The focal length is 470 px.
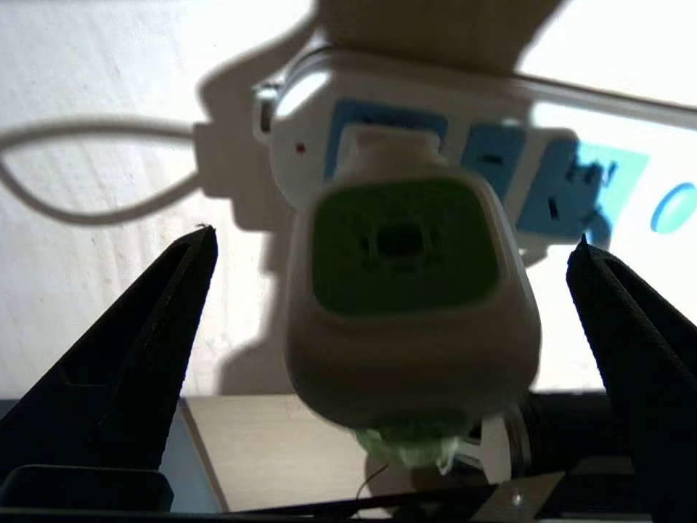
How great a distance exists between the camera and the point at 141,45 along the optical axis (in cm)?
17.1

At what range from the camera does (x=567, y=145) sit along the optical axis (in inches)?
6.71

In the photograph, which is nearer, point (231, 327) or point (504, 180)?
point (504, 180)

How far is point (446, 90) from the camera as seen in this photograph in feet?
0.518

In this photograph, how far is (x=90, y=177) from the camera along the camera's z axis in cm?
19.9

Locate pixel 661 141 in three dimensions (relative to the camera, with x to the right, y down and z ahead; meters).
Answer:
(0.114, -0.044, 0.170)

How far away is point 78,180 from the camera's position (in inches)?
7.85

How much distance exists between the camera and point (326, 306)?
0.303 feet

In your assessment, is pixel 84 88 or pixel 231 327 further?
pixel 231 327

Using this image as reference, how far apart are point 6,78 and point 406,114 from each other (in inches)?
5.81

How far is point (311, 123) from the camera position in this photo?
0.163 metres

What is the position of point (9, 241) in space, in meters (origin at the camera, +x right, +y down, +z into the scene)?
(-0.152, -0.009, 0.213)

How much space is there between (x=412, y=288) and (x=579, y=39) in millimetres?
125

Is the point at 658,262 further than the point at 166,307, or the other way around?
the point at 658,262

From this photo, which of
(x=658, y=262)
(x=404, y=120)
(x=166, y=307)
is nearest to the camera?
(x=166, y=307)

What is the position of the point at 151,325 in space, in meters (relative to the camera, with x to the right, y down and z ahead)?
(-0.037, 0.012, 0.090)

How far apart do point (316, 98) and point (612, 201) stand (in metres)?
0.122

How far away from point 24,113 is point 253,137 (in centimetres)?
8.7

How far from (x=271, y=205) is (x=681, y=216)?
169 millimetres

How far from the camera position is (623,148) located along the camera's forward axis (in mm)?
171

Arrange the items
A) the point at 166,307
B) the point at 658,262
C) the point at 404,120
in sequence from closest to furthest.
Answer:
1. the point at 166,307
2. the point at 404,120
3. the point at 658,262

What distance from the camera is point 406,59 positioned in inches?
6.56

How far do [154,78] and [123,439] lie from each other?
145mm
